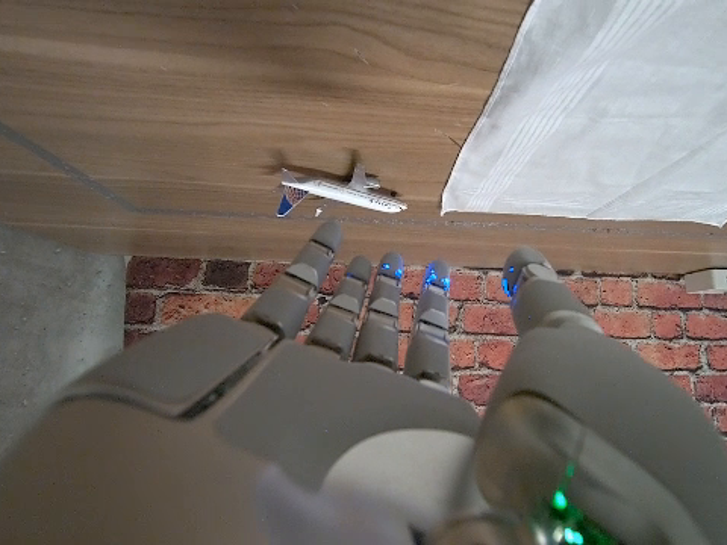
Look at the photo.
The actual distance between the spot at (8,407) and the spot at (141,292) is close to 9in.
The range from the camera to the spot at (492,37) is 7in.
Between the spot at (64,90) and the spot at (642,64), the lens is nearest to the spot at (642,64).
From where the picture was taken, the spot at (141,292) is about 28in away.
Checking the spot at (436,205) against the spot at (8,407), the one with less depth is the spot at (436,205).
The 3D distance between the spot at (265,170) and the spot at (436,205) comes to 8in.
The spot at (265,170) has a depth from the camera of 14in.
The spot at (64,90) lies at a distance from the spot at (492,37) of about 11in.
